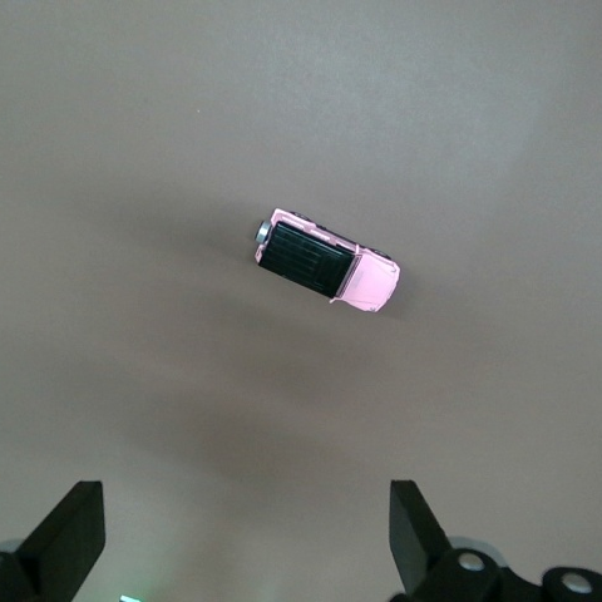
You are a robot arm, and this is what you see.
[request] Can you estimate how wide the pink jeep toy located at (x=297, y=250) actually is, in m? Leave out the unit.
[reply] 0.050
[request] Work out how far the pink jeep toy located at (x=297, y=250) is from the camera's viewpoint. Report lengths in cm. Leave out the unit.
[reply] 39.9
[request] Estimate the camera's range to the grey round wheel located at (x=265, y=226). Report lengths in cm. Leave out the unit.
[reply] 41.3
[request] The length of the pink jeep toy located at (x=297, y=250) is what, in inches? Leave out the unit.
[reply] 5.0
